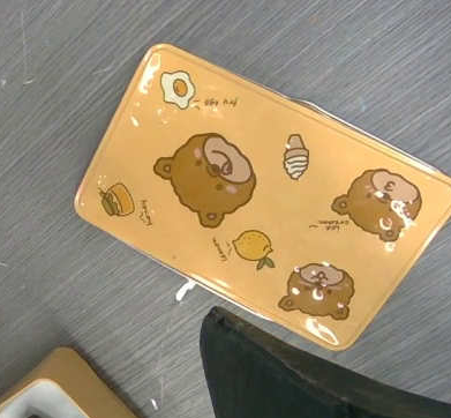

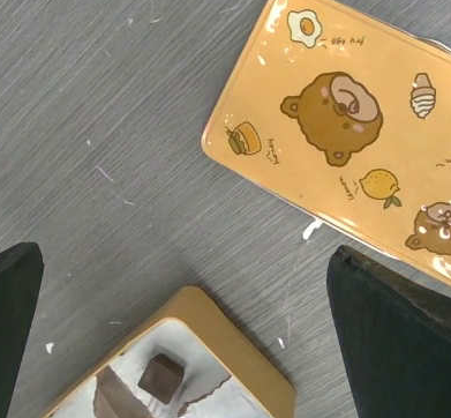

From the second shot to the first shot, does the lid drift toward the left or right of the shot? left
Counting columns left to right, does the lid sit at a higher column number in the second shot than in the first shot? yes
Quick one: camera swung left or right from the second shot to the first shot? right
